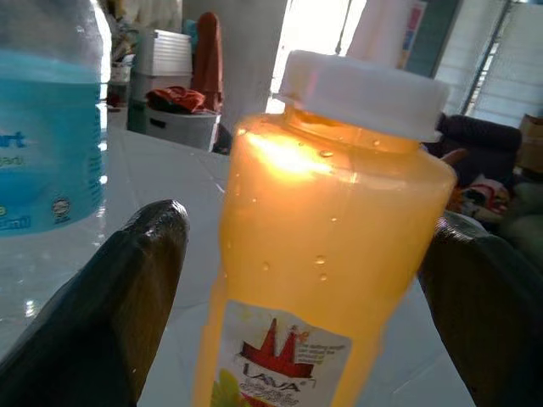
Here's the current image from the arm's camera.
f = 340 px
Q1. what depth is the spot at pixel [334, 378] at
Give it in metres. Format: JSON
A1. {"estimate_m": 0.094}

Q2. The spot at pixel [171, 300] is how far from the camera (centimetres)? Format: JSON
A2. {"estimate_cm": 9.5}

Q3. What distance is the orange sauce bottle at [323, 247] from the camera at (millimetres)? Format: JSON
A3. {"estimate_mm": 76}

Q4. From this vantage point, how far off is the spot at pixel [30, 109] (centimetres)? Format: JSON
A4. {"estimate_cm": 11.5}

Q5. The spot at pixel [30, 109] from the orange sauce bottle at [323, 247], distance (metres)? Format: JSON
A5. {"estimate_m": 0.108}

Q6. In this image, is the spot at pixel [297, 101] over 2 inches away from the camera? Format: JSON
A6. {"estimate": true}

